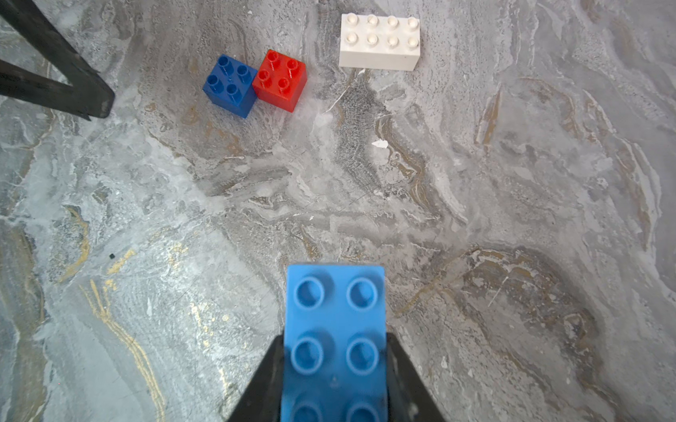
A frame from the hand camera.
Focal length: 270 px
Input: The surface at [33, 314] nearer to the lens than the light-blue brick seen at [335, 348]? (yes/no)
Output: no
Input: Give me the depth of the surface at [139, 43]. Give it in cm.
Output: 22.1 cm
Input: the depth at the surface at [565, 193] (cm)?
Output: 21.5 cm
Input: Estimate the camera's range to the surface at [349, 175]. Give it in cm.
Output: 21.2 cm
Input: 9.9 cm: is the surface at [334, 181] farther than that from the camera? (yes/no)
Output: yes
